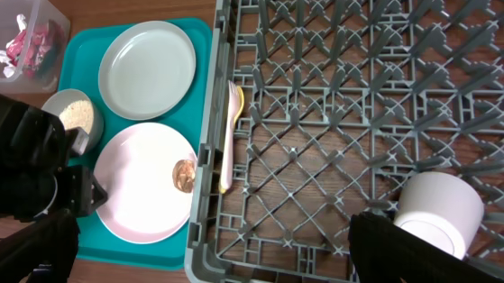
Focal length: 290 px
How far is the white cup located at column 441, row 214 from the end effector fingertips? Tell me briefly.
The fingertips are 27.8 cm from the white cup located at column 441, row 214.
